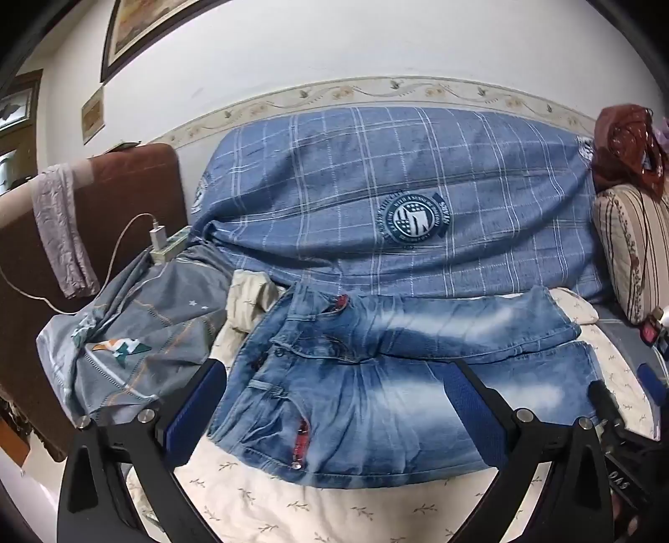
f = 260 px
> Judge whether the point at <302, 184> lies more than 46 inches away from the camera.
no
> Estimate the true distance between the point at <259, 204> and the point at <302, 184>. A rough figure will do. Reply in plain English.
approx 4 inches
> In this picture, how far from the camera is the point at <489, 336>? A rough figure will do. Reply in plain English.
It's about 14 inches away.
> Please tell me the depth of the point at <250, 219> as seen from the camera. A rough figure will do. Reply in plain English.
Close to 23 inches.
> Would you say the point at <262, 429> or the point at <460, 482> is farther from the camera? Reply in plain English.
It would be the point at <262, 429>.
